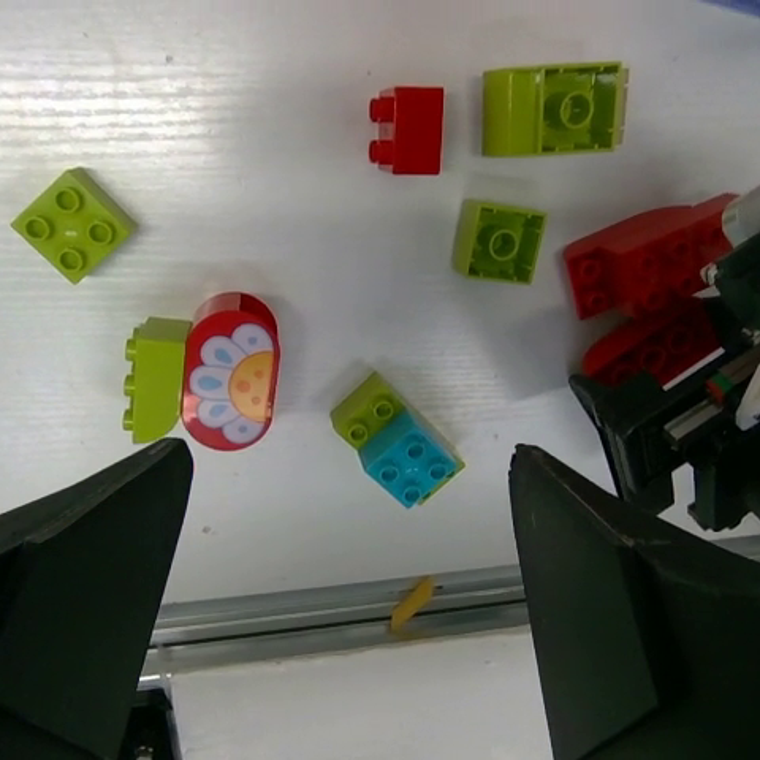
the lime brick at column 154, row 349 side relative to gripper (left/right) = Left
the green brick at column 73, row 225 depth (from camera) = 9.4 inches
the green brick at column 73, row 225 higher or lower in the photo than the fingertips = Higher
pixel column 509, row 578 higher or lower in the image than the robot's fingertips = Lower
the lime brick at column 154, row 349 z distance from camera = 9.8 inches
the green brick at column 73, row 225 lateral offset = 4.2 inches to the left
